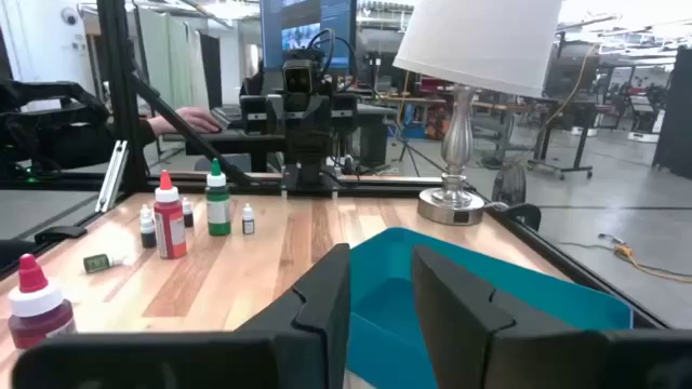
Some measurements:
[request] Compute the x-y correction (tool frame, no approach) needed to point the gripper at the red-capped bottle at (41, 319).
Options: right 22.1 cm, down 10.8 cm | left 22.1 cm, up 10.8 cm | right 22.1 cm, up 10.8 cm | left 22.1 cm, down 10.8 cm
[reply] left 22.1 cm, down 10.8 cm
[request] Can you tell me the distance from the gripper's fingers to the tall red bottle at (169, 219)?
Options: 28.5 cm | 42.9 cm
[reply] 42.9 cm
[request] fingertips to the red-capped bottle at (41, 319), forward component along the gripper's axis only?
Options: 9.9 cm | 18.5 cm
[reply] 9.9 cm
